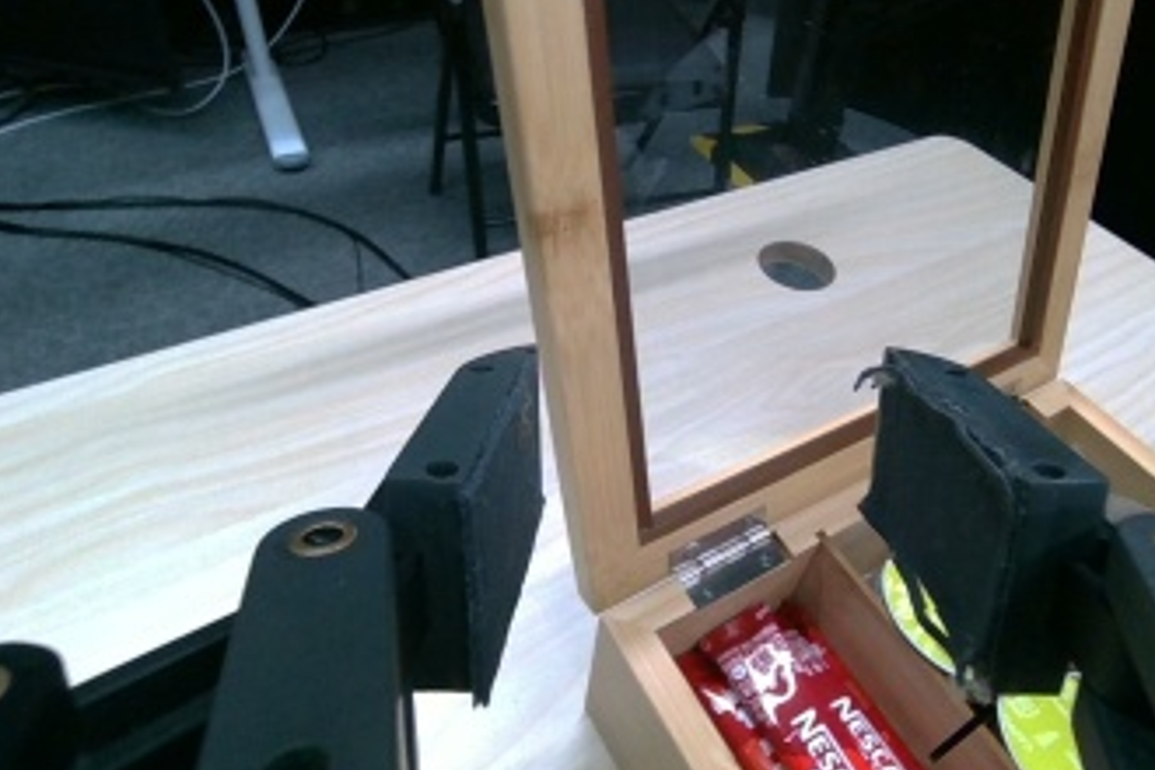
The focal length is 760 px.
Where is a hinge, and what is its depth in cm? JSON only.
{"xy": [736, 554], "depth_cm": 24.7}
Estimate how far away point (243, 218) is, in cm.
142.5
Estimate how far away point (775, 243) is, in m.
0.224
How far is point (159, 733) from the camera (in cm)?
6.0
